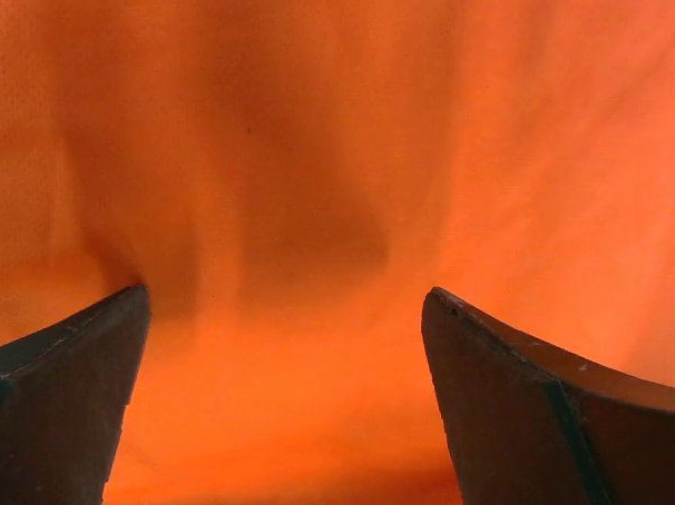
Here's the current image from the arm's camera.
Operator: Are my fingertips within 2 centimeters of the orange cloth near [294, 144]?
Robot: No.
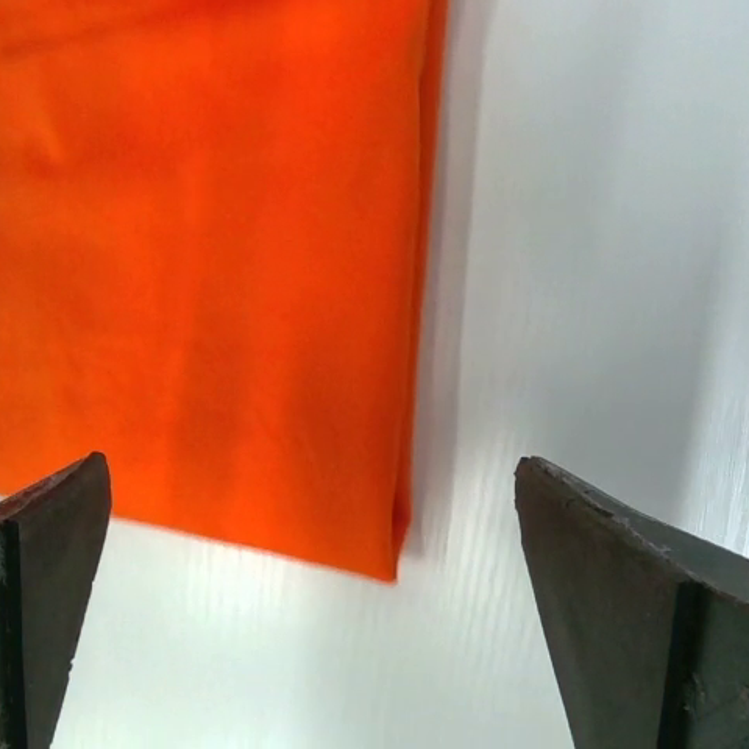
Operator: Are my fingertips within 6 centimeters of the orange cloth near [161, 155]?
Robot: No.
